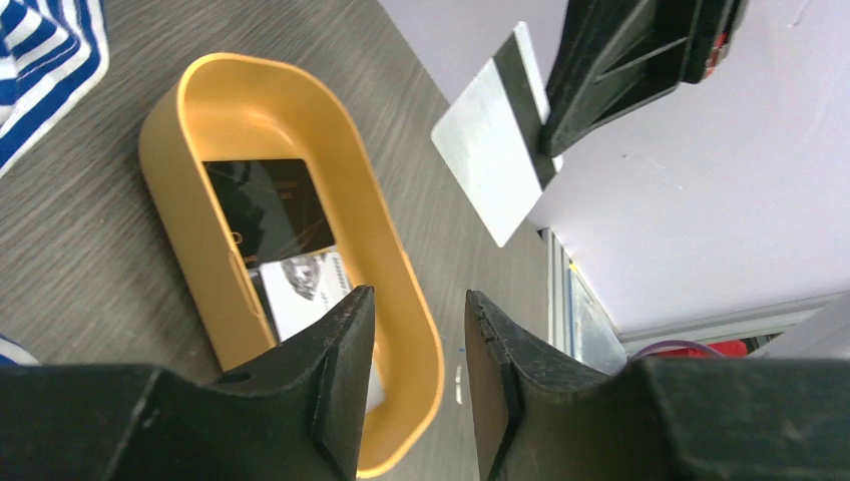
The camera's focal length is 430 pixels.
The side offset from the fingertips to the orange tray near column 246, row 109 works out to 3.5 in left.
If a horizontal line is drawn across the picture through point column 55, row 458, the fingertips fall above it.
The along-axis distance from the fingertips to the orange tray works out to 4.4 in.
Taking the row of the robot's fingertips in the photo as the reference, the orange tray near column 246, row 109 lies above it.
